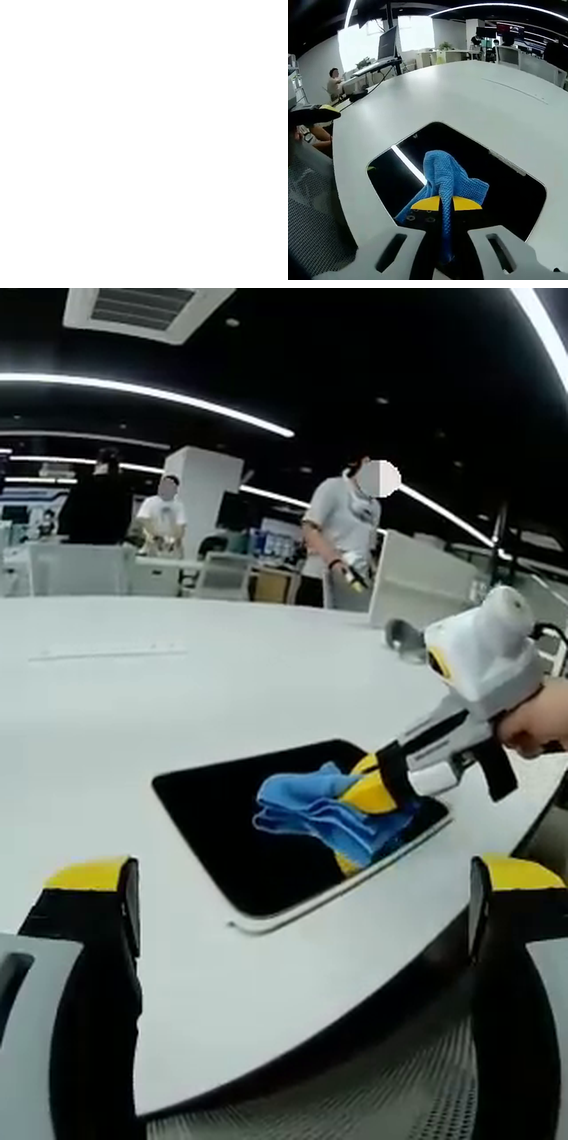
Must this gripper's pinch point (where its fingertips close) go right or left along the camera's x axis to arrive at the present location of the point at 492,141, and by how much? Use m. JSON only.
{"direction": "right", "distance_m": 0.080}

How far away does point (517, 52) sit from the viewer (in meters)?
1.06

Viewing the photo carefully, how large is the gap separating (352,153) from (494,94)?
0.39 m

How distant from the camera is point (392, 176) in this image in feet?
0.52

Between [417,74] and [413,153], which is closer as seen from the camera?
[413,153]

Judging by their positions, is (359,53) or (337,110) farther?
(359,53)

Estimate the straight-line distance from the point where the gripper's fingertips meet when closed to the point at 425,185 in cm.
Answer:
2.8

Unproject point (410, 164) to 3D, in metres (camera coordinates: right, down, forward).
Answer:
(-0.024, 0.034, 0.167)

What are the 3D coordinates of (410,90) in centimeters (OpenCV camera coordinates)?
(-6.2, -17.2, 40.4)

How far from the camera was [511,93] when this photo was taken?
31.6cm

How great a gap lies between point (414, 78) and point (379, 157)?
491 mm

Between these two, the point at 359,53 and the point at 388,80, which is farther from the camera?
the point at 359,53

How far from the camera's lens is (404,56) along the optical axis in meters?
3.86

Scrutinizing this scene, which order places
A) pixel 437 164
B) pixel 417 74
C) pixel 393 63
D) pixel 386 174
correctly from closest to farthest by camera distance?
pixel 437 164 → pixel 386 174 → pixel 417 74 → pixel 393 63

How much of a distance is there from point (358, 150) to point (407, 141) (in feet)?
0.35

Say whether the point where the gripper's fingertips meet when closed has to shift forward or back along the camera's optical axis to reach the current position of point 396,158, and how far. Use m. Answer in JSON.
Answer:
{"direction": "forward", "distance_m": 0.054}

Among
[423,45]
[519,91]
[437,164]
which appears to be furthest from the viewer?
[423,45]

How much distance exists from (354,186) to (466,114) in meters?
0.25

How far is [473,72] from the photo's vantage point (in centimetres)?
52.8

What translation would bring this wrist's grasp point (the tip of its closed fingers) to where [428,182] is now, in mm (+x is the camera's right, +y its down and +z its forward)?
(-23, -10, 5)

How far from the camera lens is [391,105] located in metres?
0.33

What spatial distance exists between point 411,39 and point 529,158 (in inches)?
209.64

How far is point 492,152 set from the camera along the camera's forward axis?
0.516ft

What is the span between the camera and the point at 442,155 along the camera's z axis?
138mm

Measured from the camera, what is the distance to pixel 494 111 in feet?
0.79

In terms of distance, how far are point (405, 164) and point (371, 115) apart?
0.22 meters

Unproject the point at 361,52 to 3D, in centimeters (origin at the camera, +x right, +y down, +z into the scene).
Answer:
(-234.4, -296.8, 294.2)
